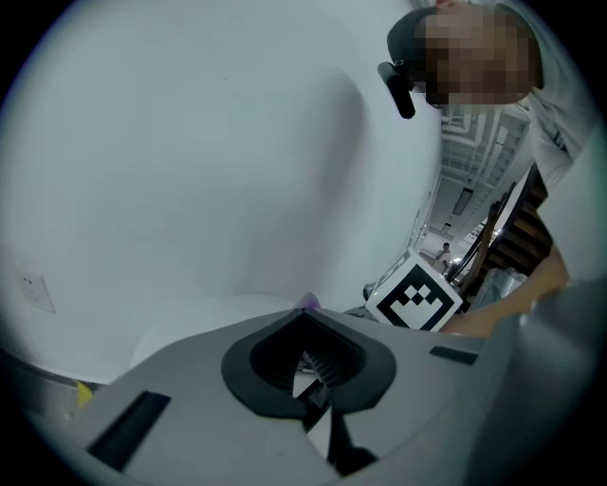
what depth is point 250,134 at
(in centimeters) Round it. 16 centimeters, roughly.
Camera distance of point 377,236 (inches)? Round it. Estimated at 25 inches.
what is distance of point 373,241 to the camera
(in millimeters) Depth: 608 millimeters.
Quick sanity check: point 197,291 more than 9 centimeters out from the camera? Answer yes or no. yes
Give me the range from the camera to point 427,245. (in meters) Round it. Maybe 5.17 meters.
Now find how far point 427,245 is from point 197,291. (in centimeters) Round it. I'd say 749 centimeters.
